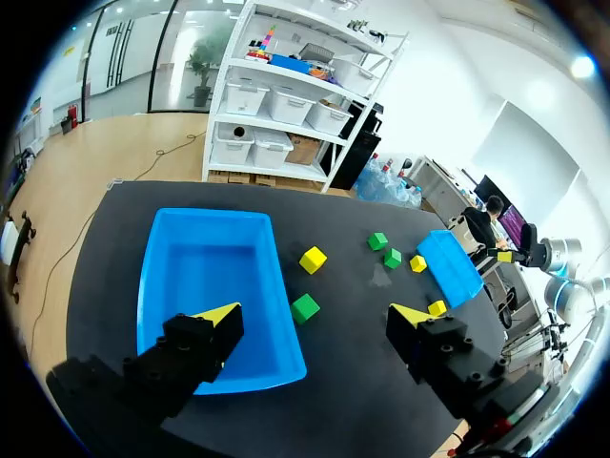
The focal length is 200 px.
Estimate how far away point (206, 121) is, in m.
2.013
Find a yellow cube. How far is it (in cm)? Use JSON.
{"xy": [315, 258], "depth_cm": 33.1}
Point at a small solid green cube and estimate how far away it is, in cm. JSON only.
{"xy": [393, 258], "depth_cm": 42.1}
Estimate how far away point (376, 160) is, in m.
2.067
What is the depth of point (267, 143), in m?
1.365
